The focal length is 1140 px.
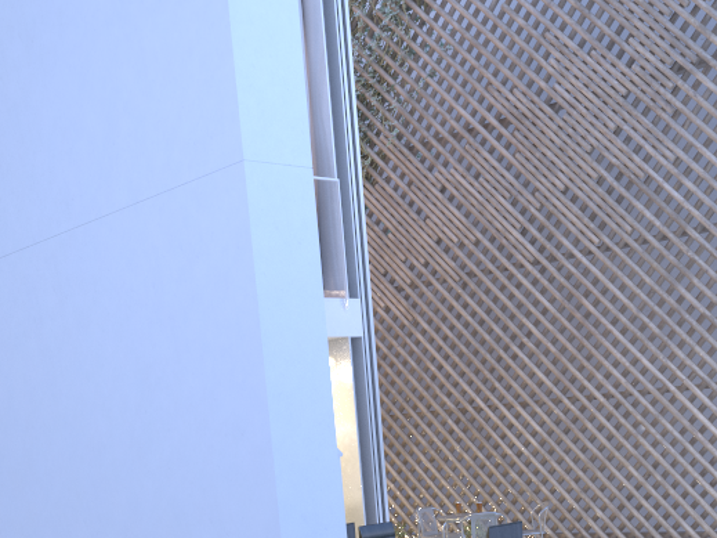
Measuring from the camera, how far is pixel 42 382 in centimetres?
339

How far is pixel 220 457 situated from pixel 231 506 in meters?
0.12

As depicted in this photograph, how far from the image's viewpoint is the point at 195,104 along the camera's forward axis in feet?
9.18

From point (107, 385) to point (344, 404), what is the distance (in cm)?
230

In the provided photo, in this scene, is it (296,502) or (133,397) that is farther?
(133,397)

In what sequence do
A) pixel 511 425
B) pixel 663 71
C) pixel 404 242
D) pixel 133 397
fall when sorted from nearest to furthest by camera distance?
pixel 133 397, pixel 663 71, pixel 511 425, pixel 404 242

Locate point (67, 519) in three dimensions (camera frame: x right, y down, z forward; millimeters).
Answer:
(-858, 701, 3305)

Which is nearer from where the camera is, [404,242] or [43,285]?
[43,285]

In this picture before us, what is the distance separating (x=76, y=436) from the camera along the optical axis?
325 cm

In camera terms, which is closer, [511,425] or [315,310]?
[315,310]

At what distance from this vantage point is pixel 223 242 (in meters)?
2.72

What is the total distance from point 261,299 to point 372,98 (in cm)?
511

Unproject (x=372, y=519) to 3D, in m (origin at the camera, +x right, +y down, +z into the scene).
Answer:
(0.06, 1.12, 5.27)

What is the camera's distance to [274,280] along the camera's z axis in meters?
2.67

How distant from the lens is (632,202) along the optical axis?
6432 mm

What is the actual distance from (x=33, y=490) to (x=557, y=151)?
13.4ft

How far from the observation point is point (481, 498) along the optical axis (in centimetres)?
864

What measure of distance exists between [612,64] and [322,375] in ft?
14.3

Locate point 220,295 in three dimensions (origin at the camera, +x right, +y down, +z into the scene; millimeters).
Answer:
(-315, 64, 2729)

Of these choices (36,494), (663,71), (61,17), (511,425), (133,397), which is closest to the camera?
(133,397)

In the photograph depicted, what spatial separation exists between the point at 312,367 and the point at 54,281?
968mm

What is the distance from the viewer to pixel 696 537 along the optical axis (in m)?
5.98

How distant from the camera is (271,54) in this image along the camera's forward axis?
2.77 metres
